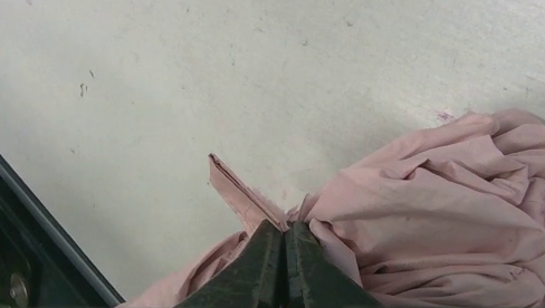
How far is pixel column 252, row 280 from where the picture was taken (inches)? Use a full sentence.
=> Pixel column 252, row 280 has a depth from the camera of 3.7 inches.
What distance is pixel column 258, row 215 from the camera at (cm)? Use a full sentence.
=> Along the camera's viewing axis, pixel column 258, row 215 is 14.3 centimeters out.
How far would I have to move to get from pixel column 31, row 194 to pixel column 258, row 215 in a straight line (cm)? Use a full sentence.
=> The actual distance between pixel column 31, row 194 and pixel column 258, row 215 is close to 30.1 centimeters.
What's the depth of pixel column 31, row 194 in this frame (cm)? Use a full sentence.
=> Pixel column 31, row 194 appears at a camera distance of 38.2 centimeters.
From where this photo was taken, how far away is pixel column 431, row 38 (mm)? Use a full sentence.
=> In this image, the depth of pixel column 431, row 38 is roughly 151 millimeters.
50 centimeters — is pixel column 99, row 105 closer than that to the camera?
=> yes
